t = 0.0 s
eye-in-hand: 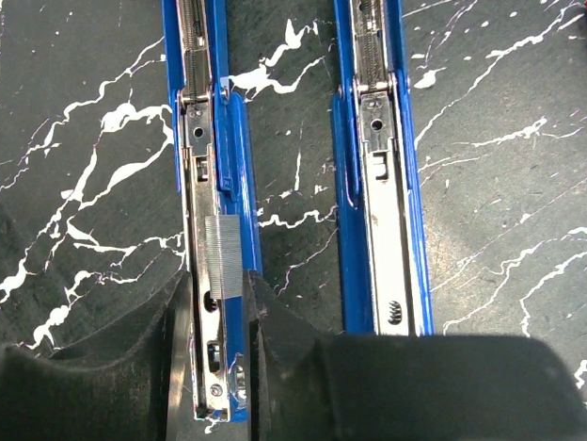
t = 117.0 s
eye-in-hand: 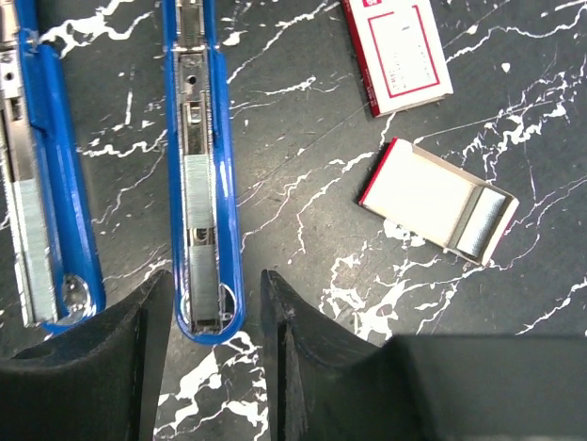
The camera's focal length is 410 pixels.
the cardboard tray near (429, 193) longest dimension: 7.3 centimetres.
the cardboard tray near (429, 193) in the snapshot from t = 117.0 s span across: 4.2 centimetres.
